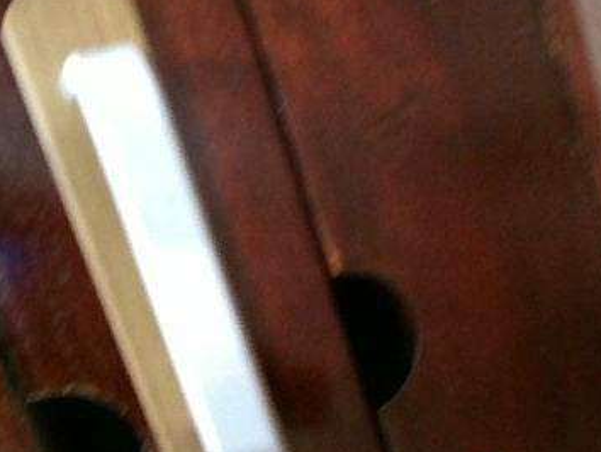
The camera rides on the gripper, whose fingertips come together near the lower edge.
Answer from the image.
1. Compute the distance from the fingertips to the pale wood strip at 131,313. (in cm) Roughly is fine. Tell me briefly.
Looks like 5 centimetres.
